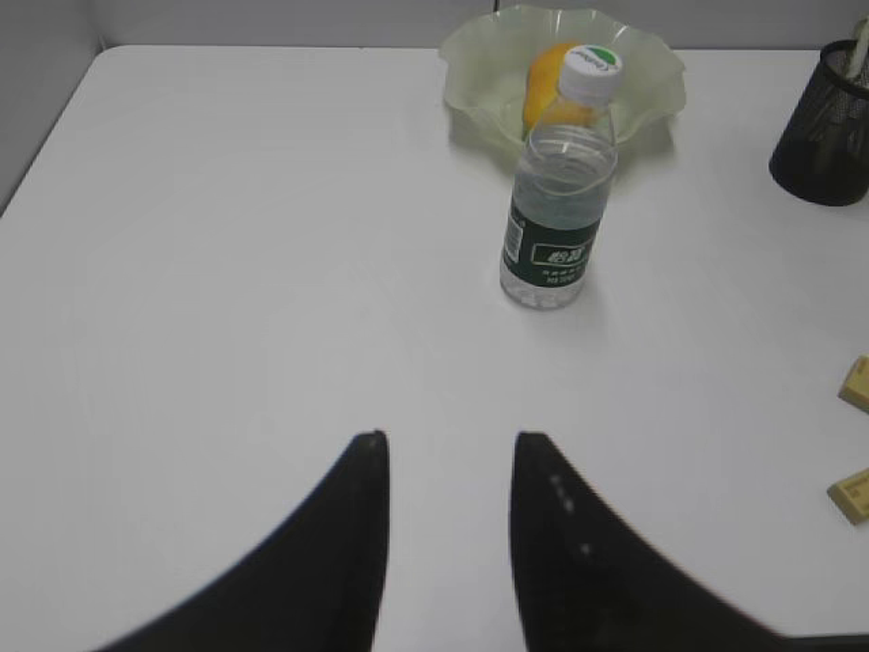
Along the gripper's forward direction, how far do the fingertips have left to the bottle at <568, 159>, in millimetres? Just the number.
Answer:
274
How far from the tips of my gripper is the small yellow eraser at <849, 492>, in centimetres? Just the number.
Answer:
33.4
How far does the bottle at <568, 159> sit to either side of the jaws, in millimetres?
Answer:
69 to the right
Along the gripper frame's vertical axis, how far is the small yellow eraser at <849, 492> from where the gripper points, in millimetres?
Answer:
150 down
